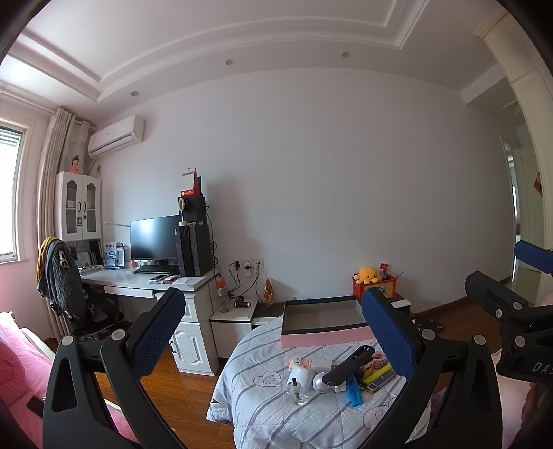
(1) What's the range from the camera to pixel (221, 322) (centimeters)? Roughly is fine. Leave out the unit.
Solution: 136
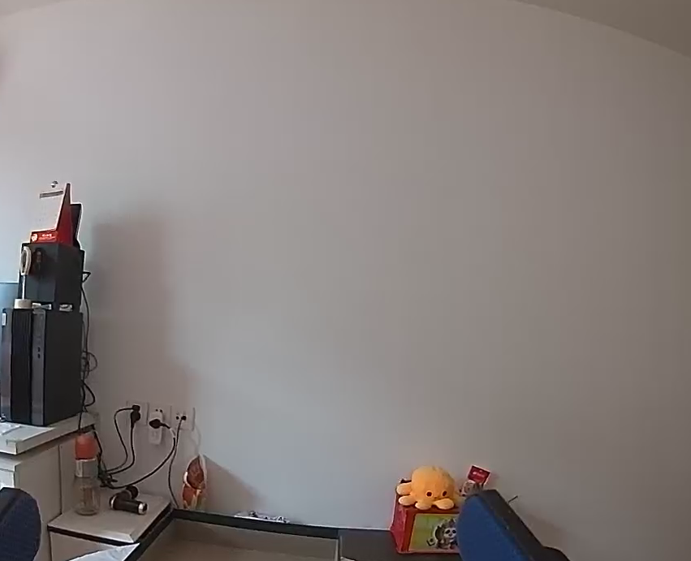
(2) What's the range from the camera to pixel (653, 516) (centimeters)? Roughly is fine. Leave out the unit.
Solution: 170
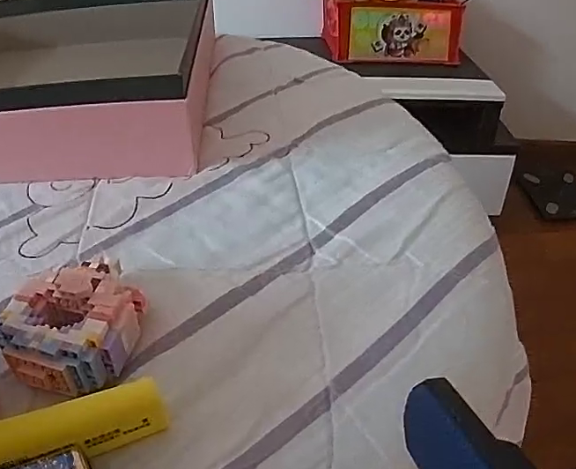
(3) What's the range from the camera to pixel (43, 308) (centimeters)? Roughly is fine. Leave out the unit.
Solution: 19
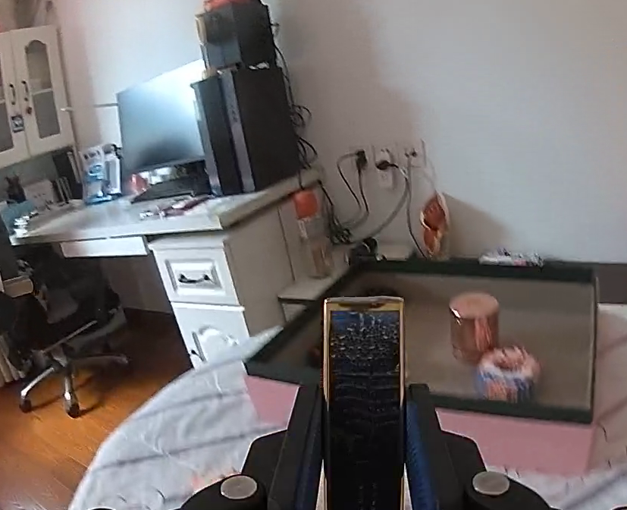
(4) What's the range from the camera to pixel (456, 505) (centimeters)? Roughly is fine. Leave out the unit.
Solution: 7
